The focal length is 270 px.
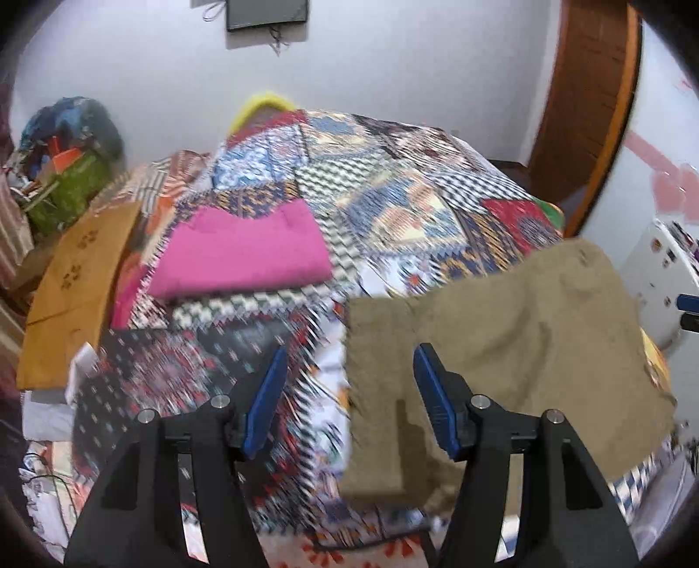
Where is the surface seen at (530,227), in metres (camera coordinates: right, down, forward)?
(0.317, -0.096, 0.390)

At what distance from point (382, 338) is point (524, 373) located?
118 mm

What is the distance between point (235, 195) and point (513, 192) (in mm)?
553

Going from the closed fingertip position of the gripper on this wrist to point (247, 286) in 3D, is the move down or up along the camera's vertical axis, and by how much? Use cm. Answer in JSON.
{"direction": "up", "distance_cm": 3.0}

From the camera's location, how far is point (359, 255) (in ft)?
1.192

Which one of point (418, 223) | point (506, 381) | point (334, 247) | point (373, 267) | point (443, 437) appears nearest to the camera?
point (443, 437)

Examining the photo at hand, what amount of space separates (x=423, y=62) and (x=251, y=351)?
1738 millimetres

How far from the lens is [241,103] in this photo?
3.612 ft

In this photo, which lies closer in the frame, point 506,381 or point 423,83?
point 506,381

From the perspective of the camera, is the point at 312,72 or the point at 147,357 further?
the point at 312,72

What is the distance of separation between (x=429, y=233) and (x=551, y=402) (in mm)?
259

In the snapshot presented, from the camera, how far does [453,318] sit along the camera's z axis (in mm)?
218

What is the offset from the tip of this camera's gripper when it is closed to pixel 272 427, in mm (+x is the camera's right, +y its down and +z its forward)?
(-64, 85, 62)

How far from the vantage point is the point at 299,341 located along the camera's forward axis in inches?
9.47

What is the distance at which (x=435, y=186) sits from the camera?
1.284ft

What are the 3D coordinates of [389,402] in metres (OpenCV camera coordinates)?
(0.030, 0.089, 0.185)

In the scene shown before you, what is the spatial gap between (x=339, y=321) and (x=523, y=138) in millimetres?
2496

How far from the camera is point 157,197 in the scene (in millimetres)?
656

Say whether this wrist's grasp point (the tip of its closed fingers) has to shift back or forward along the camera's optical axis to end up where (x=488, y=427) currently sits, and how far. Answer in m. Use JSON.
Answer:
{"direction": "back", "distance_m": 0.070}

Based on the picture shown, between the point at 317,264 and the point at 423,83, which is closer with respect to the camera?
the point at 317,264

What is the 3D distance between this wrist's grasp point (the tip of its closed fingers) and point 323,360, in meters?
0.134

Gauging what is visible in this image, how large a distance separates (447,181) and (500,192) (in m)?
0.116

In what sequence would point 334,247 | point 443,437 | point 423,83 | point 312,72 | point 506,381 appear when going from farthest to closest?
point 423,83
point 312,72
point 334,247
point 506,381
point 443,437

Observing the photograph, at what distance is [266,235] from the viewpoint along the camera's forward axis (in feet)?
1.177

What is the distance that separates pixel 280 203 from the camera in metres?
0.464

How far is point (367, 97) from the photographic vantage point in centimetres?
128.6

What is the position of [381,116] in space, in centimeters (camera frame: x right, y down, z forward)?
(19.2, -100.8, 141.1)
